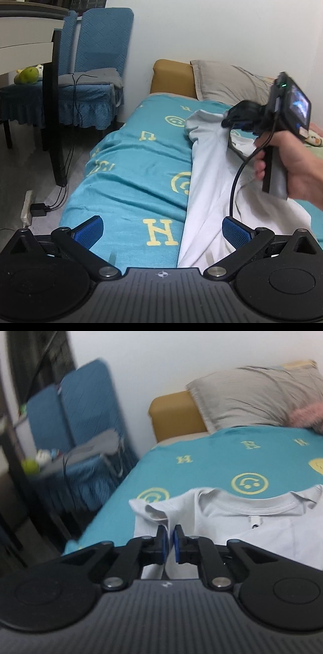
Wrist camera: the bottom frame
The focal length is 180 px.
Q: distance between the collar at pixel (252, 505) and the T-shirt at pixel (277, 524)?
0.090 m

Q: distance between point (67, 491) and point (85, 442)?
0.424 m

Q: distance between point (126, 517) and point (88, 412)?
0.884 m

